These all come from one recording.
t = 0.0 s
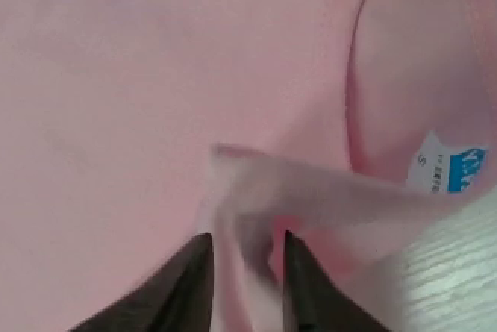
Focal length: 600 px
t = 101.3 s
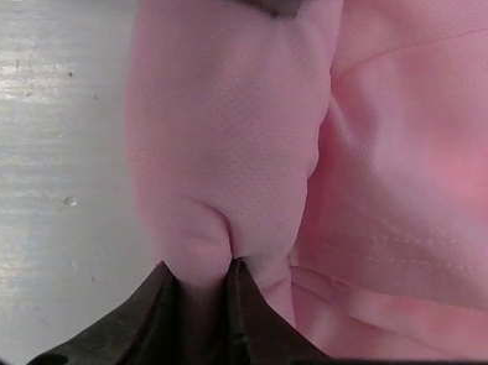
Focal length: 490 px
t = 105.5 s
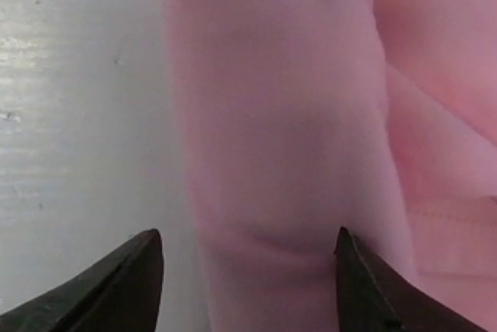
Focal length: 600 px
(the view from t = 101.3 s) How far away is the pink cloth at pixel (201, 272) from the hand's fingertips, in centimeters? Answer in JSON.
{"answer_cm": 1.9}
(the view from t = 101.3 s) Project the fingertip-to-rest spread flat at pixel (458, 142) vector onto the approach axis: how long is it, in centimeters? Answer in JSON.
{"answer_cm": 3.1}
